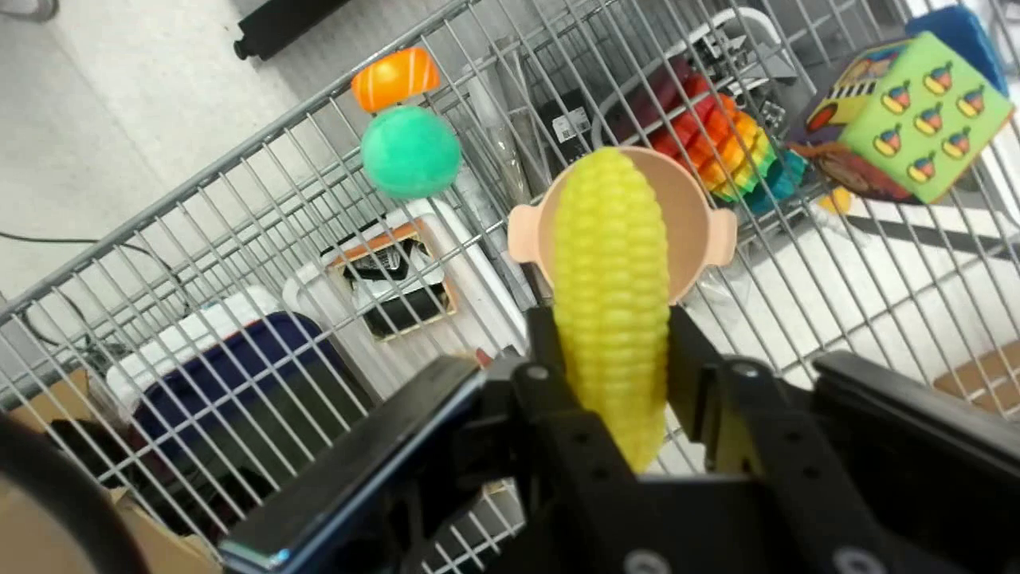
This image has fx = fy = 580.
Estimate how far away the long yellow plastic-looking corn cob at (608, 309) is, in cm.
15.3
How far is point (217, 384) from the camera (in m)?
0.818
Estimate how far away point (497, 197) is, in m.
0.999
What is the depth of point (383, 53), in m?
0.400
